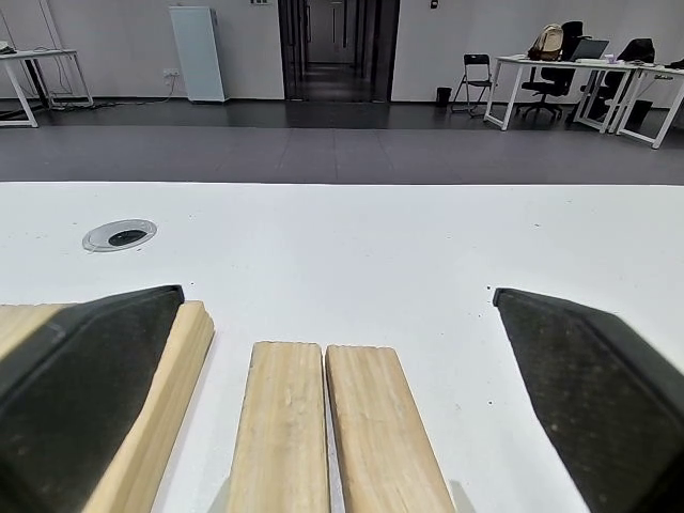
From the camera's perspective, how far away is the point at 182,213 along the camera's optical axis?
356 millimetres

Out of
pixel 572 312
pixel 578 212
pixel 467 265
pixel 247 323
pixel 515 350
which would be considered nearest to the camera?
pixel 572 312

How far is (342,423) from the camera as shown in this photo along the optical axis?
0.452 feet

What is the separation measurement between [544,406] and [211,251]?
281mm

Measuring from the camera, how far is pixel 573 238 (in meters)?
0.332

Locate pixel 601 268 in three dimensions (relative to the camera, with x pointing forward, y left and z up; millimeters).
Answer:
(291, -233, 6)

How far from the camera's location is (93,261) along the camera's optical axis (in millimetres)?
280

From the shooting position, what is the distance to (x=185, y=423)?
0.163m

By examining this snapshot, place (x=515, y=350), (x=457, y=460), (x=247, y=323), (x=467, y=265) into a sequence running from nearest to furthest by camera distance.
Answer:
(x=515, y=350) < (x=457, y=460) < (x=247, y=323) < (x=467, y=265)

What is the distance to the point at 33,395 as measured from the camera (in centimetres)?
4.9

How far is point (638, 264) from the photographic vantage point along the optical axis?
11.69 inches

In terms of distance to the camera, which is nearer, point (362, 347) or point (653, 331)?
point (362, 347)

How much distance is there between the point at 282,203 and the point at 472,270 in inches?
8.78

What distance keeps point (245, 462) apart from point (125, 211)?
1.106 feet

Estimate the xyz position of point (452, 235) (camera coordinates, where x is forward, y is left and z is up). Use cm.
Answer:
(33.1, -11.4, 4.1)

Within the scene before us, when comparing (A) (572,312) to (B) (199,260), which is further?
(B) (199,260)

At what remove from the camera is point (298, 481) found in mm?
118

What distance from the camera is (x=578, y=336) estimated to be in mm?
64

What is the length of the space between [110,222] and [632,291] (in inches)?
19.14

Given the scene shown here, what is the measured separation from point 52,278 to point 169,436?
0.201 meters

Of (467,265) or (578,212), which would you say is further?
(578,212)

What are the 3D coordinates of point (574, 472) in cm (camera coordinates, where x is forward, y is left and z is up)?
(6.6, -4.8, -4.0)

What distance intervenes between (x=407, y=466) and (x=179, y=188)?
405 millimetres
